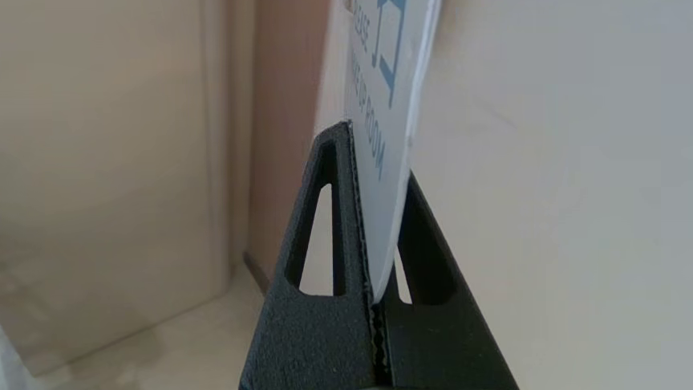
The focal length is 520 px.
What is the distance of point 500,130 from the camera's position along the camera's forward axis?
0.32 m

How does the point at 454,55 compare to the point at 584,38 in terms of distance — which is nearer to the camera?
the point at 584,38

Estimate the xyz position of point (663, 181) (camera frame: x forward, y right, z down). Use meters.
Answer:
(0.255, 0.149, -0.007)

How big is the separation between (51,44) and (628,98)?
2.071ft

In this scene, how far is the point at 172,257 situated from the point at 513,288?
756 mm

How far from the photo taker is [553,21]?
0.26m

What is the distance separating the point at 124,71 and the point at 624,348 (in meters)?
0.67

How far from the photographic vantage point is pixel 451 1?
0.31 meters

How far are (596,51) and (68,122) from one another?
67.0 cm

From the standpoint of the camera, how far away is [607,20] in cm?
24.1

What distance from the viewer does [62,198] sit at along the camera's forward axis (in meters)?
0.74

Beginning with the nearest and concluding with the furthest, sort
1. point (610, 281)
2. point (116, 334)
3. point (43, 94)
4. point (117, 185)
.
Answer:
point (610, 281) < point (43, 94) < point (117, 185) < point (116, 334)

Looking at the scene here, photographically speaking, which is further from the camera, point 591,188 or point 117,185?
point 117,185

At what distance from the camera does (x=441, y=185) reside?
380 mm

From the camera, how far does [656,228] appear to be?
0.883 feet

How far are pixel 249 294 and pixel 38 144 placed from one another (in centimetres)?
57.1

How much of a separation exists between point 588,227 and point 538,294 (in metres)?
0.07

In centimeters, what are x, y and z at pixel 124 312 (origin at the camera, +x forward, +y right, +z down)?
(97.8, -43.7, 23.0)

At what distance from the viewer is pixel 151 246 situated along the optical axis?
3.018 feet

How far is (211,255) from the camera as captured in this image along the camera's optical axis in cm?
104.6

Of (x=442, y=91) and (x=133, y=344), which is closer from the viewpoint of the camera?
(x=442, y=91)

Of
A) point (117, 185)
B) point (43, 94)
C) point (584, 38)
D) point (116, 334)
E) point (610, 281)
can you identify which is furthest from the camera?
point (116, 334)

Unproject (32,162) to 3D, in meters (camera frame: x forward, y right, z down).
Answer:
(0.672, -0.436, -0.044)
